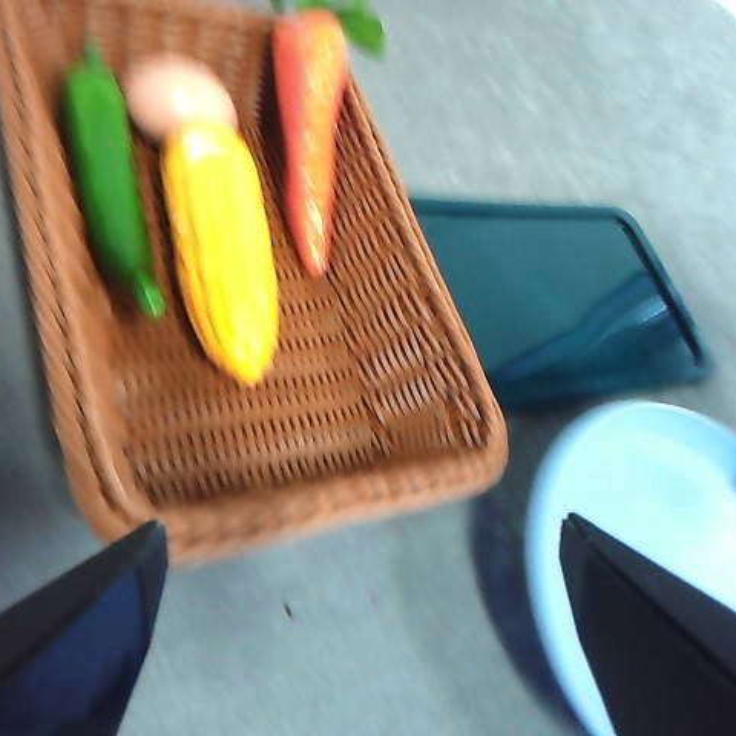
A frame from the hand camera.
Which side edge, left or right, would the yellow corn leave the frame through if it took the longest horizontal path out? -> Right.
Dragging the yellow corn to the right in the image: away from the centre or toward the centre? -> Toward the centre.
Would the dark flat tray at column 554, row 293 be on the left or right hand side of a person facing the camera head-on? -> Left.
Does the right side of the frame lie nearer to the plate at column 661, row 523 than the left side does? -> Yes.
